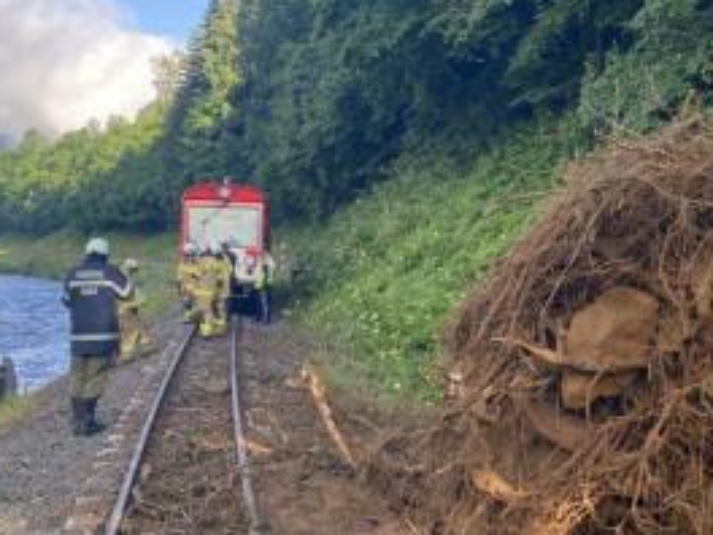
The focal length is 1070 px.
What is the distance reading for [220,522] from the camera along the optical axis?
26.9ft

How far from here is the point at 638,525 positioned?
5.16 metres

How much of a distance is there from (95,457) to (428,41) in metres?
16.1

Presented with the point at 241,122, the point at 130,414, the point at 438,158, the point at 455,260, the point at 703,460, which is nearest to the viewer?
the point at 703,460

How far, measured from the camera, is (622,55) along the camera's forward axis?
16.3m

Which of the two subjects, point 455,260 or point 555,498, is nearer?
point 555,498

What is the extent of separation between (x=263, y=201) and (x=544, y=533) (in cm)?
1931

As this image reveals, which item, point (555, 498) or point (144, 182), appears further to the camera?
point (144, 182)

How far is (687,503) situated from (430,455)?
274 cm

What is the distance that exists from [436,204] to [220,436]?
41.7ft

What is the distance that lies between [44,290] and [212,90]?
1537 cm

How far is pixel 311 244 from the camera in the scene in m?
31.9

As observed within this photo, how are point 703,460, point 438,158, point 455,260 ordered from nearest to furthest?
point 703,460
point 455,260
point 438,158

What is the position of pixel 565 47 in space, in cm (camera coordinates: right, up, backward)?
(400, 420, -2019)

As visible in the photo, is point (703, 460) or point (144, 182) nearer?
point (703, 460)

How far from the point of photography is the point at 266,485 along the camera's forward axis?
9.20 metres

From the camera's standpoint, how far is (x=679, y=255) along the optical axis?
5.31m

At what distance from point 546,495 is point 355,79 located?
23.3m

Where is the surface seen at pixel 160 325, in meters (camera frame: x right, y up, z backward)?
(-4.29, -1.26, -23.57)

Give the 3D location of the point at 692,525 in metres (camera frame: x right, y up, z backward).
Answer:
(1.54, -1.18, -4.92)

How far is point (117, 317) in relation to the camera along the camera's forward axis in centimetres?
1154

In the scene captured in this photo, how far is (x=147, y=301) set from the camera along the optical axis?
32.0m

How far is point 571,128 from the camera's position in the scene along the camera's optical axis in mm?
17599
